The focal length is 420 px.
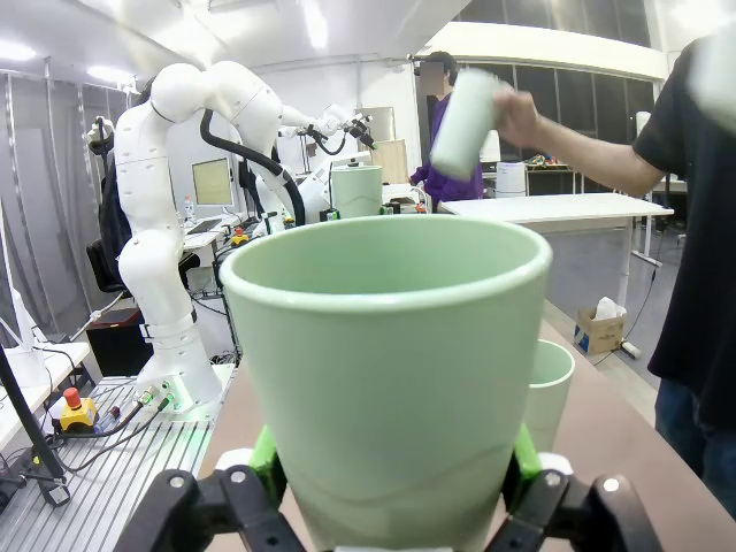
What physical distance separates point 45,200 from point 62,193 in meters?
0.28

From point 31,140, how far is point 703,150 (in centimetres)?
441.6

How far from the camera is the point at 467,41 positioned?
5.01 meters

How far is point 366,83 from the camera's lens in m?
5.29

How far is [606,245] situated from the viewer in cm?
419.3

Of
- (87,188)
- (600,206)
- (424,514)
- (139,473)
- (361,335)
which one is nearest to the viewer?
(361,335)

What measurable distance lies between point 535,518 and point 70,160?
15.666 feet

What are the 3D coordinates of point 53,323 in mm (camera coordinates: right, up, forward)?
(-2982, -300, 3103)

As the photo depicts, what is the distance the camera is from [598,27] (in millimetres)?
4561

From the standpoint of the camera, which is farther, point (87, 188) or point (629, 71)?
point (629, 71)

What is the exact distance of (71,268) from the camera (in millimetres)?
3441

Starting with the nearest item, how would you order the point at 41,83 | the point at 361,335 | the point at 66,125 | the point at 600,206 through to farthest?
the point at 361,335, the point at 600,206, the point at 41,83, the point at 66,125

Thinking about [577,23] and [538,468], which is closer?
[538,468]

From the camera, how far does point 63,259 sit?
332.1 centimetres

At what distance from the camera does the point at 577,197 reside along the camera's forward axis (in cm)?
212.9

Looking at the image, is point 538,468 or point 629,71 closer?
point 538,468

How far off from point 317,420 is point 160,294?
30.36 inches

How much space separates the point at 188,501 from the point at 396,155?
2.40 metres

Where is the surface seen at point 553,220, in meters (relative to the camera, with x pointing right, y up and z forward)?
(0.805, 0.312, 1.652)

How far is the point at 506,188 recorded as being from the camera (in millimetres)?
4691

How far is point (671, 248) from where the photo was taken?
383.0cm

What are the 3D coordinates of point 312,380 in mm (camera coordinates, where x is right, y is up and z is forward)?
(-11, -16, 75)

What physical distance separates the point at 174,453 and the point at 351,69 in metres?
5.67
